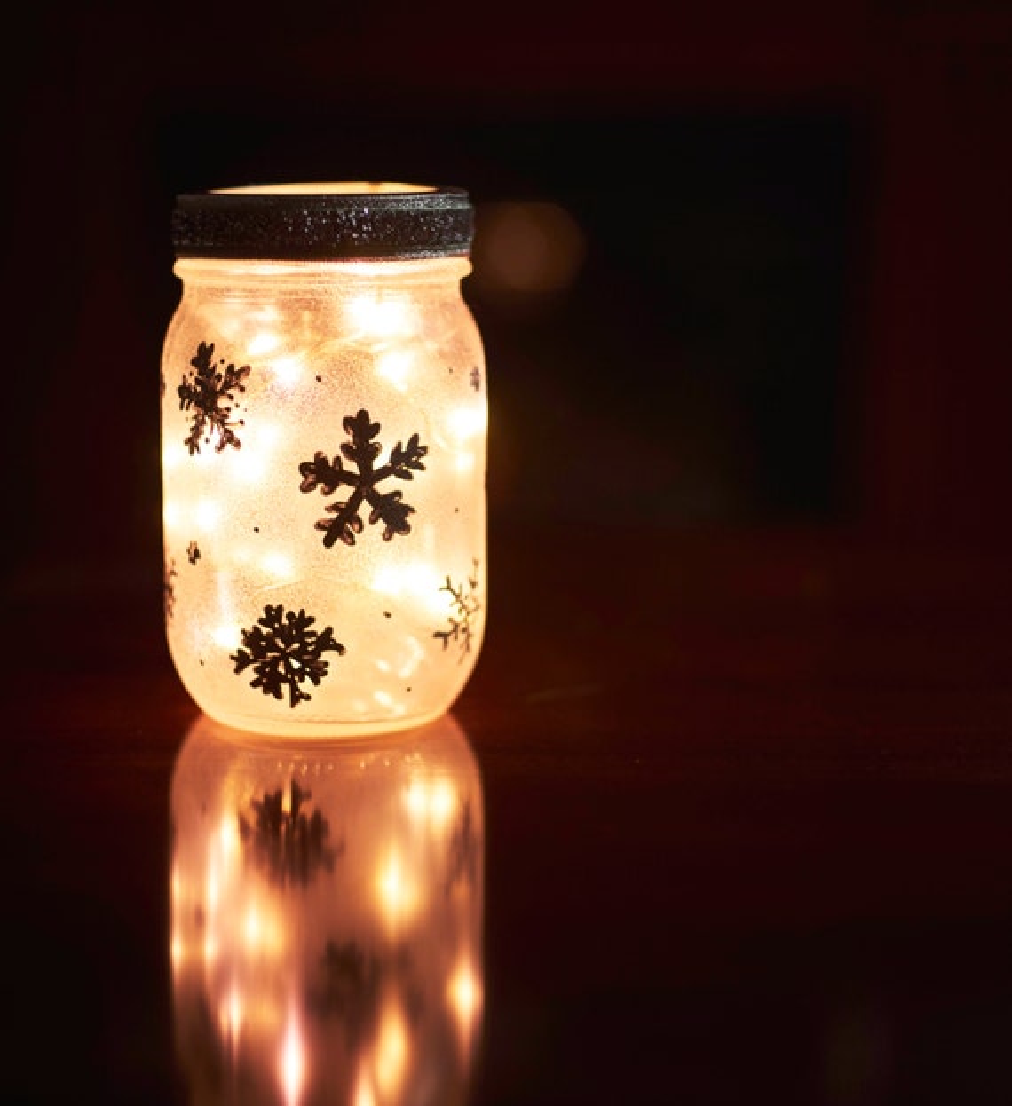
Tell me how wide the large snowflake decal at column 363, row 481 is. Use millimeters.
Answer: Looks like 32 millimeters.
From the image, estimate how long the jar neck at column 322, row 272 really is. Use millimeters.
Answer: Roughly 71 millimeters at its longest.
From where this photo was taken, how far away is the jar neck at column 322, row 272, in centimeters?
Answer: I'd estimate 67 centimeters.
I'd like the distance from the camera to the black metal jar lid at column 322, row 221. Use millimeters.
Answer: I'd say 663 millimeters.
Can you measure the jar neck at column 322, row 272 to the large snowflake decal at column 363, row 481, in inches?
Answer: It's about 2 inches.
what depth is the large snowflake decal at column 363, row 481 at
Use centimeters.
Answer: That's 68 centimeters.
